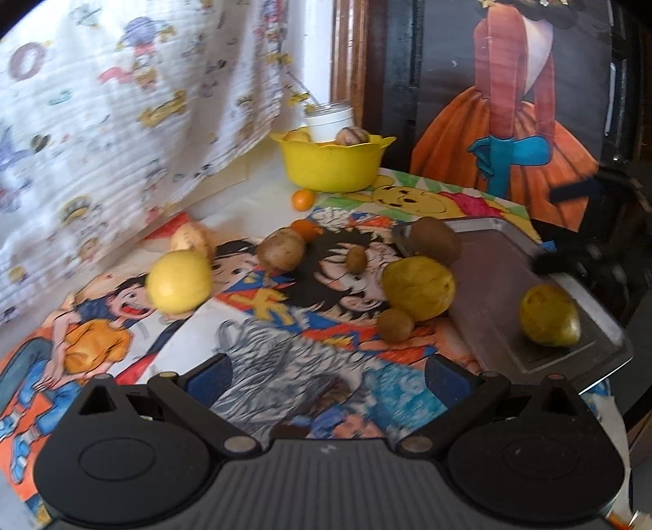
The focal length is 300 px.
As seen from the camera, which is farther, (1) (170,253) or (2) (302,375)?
(1) (170,253)

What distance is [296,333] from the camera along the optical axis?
0.773 feet

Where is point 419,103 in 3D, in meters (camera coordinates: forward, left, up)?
(0.698, -0.250, 0.493)

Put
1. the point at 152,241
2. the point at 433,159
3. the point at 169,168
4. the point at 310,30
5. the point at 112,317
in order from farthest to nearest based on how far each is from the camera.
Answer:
the point at 433,159 → the point at 310,30 → the point at 152,241 → the point at 169,168 → the point at 112,317

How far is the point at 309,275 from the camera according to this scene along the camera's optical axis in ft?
1.008

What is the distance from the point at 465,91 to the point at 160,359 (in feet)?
2.866

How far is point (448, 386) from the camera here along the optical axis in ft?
0.358

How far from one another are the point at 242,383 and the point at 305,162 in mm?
374

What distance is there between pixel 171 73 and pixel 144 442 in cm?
33.5

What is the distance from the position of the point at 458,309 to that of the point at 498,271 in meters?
0.116

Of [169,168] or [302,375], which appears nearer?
[302,375]

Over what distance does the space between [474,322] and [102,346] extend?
333 millimetres

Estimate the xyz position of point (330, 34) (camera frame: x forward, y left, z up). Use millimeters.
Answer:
(485, -3, 534)

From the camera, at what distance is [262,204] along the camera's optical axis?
0.467 meters

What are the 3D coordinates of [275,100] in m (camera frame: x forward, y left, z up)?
(0.456, 0.094, 0.322)

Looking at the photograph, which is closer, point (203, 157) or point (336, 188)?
point (203, 157)

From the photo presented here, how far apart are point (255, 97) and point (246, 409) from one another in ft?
1.448

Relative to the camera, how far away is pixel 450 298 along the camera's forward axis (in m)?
0.230

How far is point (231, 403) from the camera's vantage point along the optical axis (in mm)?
177

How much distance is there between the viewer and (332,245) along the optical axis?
363mm

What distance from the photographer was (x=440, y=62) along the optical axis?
60.9cm

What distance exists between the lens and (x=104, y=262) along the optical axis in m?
0.272

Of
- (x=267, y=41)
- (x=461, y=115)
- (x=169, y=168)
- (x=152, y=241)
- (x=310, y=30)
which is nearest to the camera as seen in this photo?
(x=169, y=168)
